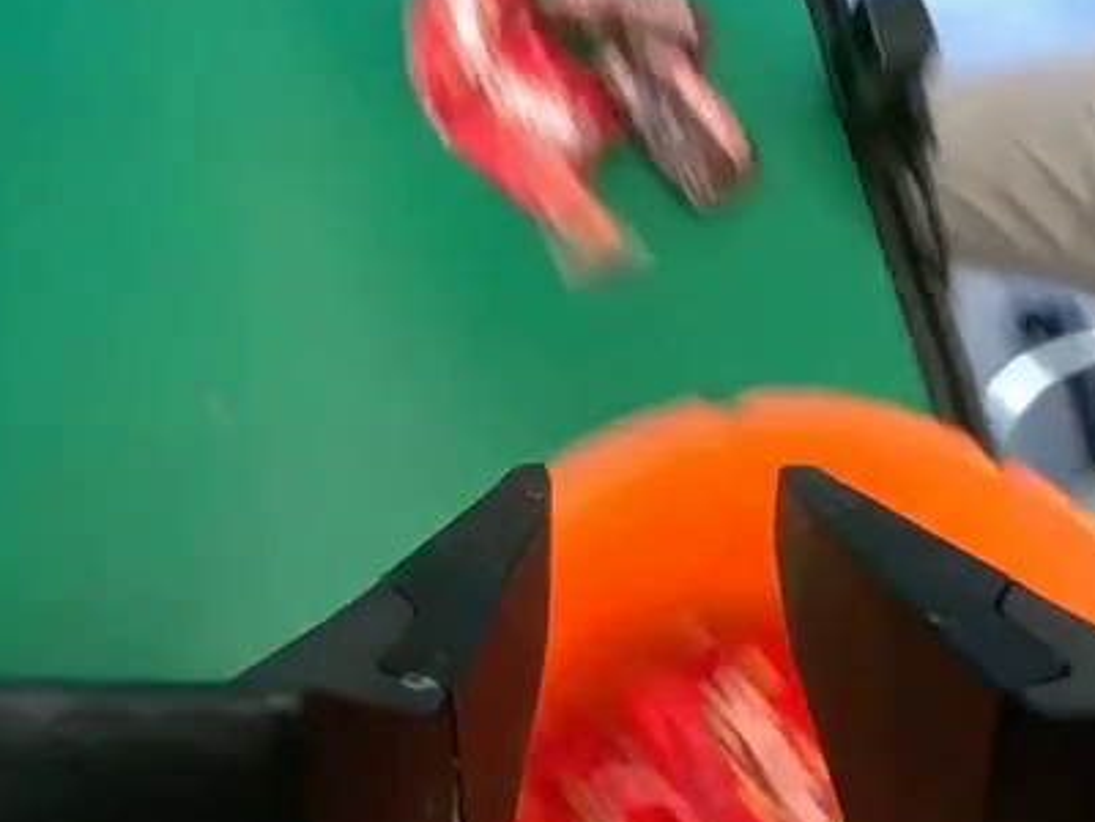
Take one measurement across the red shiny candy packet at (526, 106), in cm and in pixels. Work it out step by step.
Actual size: about 7.2 cm
Opposite edges: (455, 150), (588, 69)
Size in pixels = sqrt((588 - 455)^2 + (150 - 69)^2) = 156 px
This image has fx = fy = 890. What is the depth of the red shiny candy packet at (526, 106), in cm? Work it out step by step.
Distance from the camera = focal length * actual size / size in pixels = 890 * 7.2 / 156 = 41.1 cm
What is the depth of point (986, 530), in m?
0.200
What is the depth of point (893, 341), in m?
0.358
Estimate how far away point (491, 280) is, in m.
0.375
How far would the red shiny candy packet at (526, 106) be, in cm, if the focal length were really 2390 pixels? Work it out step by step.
Distance from the camera = focal length * actual size / size in pixels = 2390 * 7.2 / 156 = 110.3 cm
